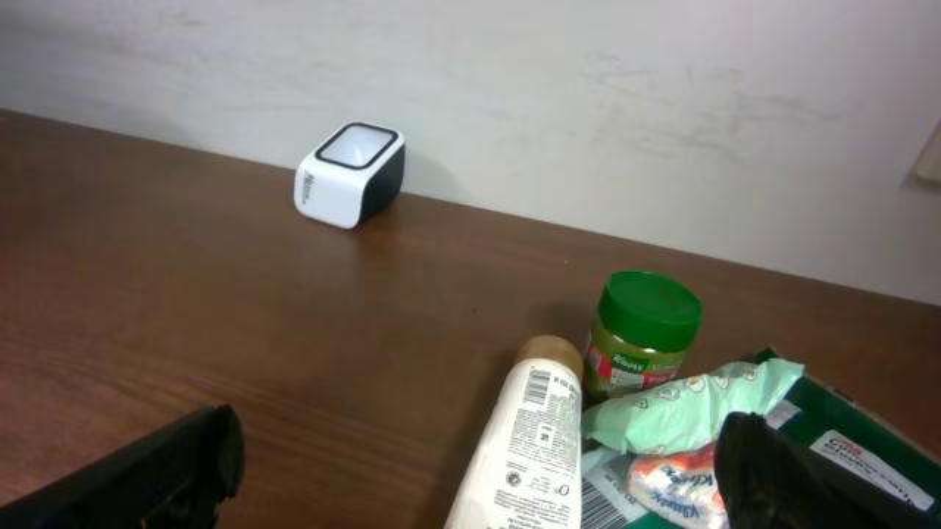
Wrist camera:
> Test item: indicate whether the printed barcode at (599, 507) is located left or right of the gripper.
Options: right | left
right
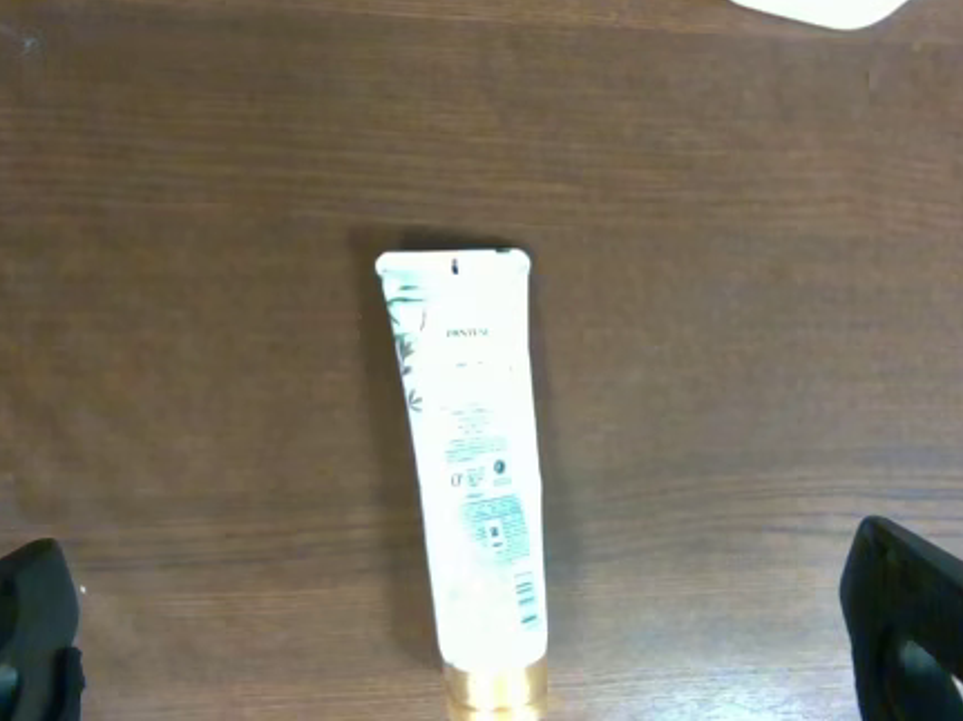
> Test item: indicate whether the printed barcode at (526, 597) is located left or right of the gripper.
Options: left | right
right
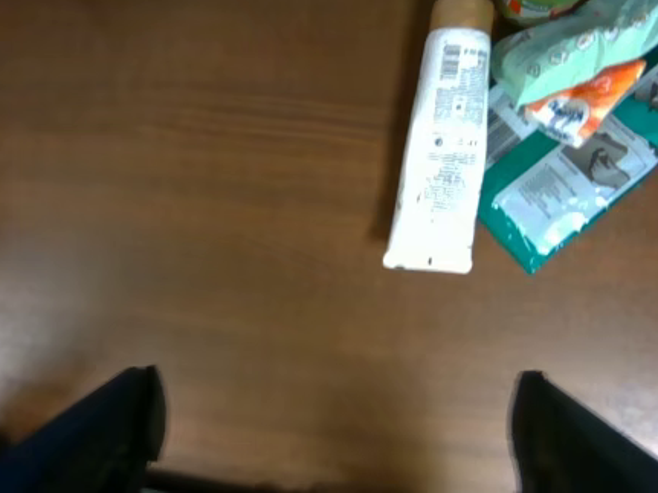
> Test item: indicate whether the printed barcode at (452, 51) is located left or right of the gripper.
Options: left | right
right
